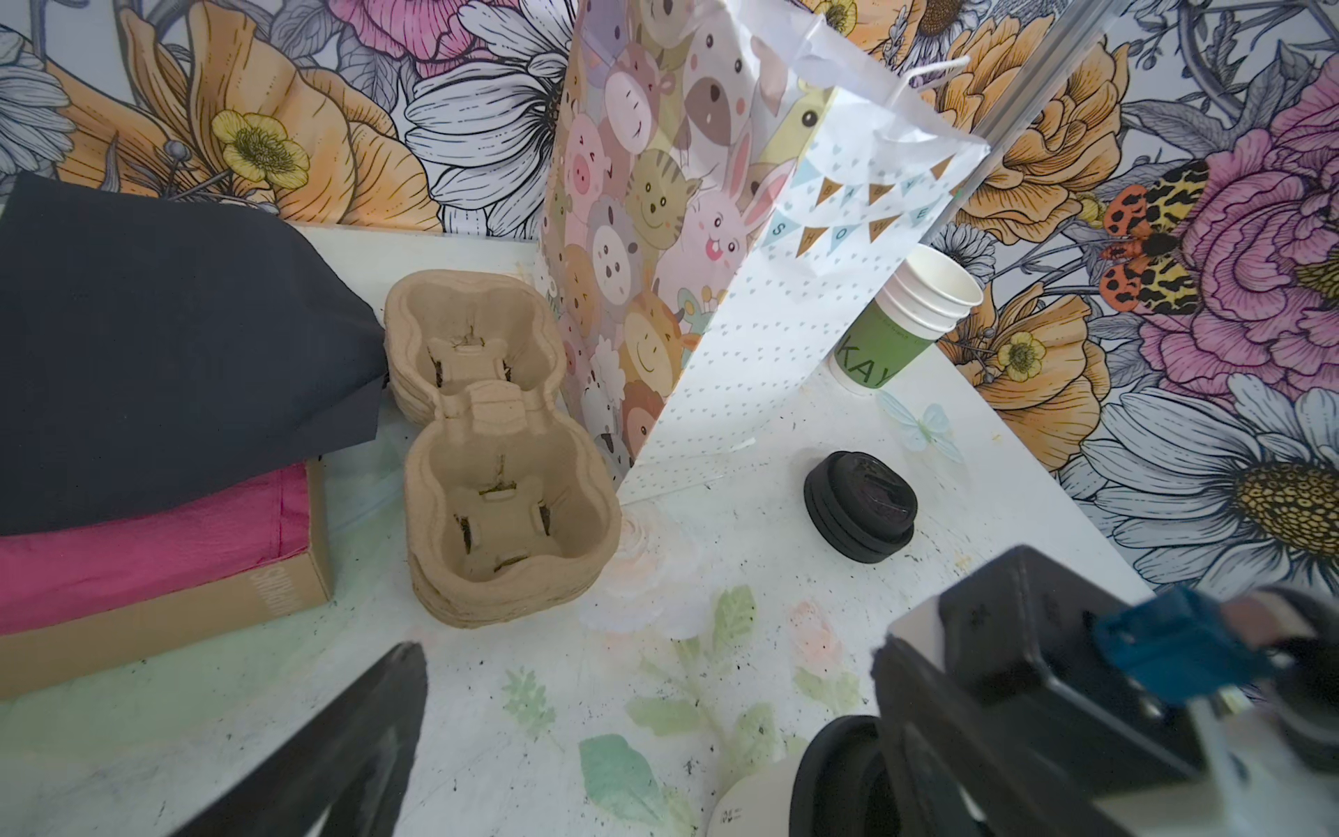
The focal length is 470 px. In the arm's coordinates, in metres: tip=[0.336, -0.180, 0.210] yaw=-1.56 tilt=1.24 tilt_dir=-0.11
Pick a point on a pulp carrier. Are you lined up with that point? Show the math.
Pulp carrier: pixel (499, 448)
Going straight down, the gripper lands at: (517, 798)
Gap right in the picture ≈ -0.044 m
Gap up in the picture ≈ 0.143 m
Picture right, in the arm's axes = (cos(yaw), sin(yaw)) = (cos(-1.56), sin(-1.56)) = (0.011, -1.000)
Picture up, in the arm's axes = (-sin(yaw), cos(yaw)) = (1.000, 0.011)
Move = gap right * picture right + gap up * picture up = -0.044 * (0.011, -1.000) + 0.143 * (1.000, 0.011) = (0.143, 0.046) m
New position = tip + move = (0.336, -0.180) + (0.143, 0.046) = (0.479, -0.134) m
Length of the move = sqrt(0.143^2 + 0.046^2) = 0.150 m
Lined up (within 0.02 m)? 0.150 >= 0.02, so no
